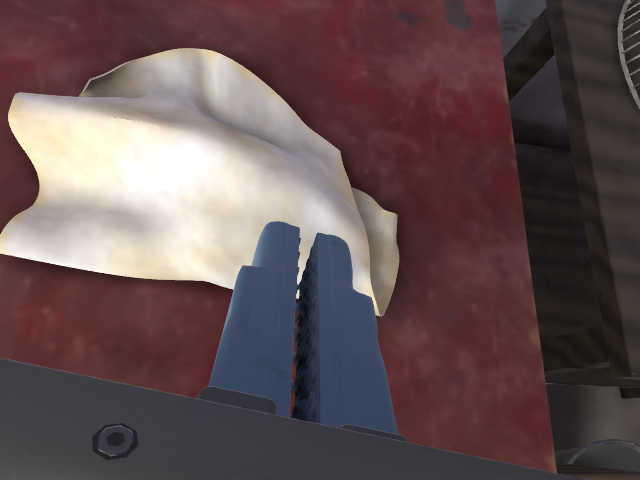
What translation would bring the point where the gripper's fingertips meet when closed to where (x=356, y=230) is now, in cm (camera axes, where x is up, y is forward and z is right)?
(0.9, 5.3, 2.1)

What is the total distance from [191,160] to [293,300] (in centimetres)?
10.9

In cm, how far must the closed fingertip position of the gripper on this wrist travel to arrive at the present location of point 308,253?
4.5

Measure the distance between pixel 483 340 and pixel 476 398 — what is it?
0.03 metres

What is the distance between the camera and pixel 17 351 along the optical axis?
7.36 inches

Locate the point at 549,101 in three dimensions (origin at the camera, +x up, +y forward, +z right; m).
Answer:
(0.310, 1.113, 0.513)

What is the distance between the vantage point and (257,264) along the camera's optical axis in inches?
4.95

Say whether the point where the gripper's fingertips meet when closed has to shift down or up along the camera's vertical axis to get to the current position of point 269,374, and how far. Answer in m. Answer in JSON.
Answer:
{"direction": "down", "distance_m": 0.019}

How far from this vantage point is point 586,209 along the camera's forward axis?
0.56 meters

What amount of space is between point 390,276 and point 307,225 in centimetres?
5.2

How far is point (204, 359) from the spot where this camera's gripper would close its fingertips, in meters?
0.08

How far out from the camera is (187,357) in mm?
200

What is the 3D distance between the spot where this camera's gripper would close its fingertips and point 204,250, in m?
0.06

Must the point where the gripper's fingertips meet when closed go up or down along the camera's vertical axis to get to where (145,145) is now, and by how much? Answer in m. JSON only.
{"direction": "up", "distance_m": 0.043}

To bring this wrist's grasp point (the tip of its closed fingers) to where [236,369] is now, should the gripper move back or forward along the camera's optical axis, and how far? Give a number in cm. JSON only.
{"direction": "back", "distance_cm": 6.5}

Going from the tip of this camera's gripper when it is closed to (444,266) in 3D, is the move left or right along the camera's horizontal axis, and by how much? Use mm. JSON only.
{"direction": "right", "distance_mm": 66}

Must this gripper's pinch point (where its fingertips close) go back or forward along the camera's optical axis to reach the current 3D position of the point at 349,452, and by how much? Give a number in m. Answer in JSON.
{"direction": "back", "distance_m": 0.090}

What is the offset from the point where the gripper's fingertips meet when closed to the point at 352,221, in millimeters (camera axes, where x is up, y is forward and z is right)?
(13, 55, 20)

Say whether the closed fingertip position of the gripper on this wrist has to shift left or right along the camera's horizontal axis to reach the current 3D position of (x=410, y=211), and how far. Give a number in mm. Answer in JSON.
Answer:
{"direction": "right", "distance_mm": 51}

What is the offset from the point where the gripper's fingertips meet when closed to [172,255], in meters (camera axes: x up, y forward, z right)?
(-0.001, 0.048, -0.053)
